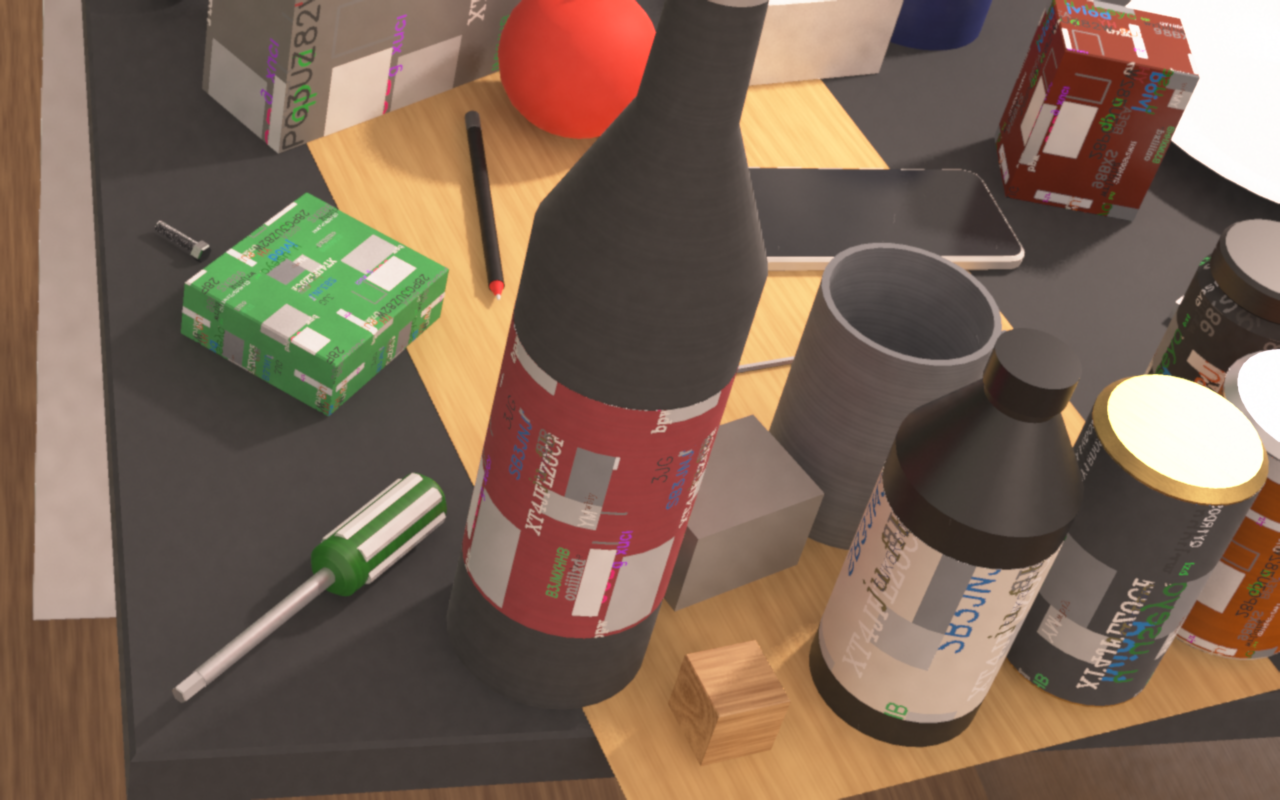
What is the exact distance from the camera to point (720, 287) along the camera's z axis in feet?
2.031

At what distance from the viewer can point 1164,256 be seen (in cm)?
103.5

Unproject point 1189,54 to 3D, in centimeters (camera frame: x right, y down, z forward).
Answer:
(27.1, -17.0, 100.6)

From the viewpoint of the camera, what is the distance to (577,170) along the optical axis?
625 mm

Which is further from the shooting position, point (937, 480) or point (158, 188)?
point (158, 188)

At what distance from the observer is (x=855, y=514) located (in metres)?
0.817

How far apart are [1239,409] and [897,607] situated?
0.163m

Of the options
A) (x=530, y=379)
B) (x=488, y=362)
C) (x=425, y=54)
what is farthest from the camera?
(x=425, y=54)

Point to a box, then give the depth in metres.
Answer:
(314, 302), 0.829 metres

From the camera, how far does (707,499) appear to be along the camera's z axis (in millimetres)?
775

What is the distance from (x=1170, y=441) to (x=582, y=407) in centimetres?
22.5

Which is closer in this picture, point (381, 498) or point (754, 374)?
point (381, 498)

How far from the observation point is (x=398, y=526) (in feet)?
2.491

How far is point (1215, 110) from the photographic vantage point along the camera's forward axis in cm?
114.5

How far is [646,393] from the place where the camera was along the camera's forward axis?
2.083ft

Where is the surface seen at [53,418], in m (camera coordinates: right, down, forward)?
(-0.474, 0.015, 1.652)

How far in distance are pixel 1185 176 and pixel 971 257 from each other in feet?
0.591

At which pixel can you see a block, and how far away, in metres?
[728,702], 0.719 metres
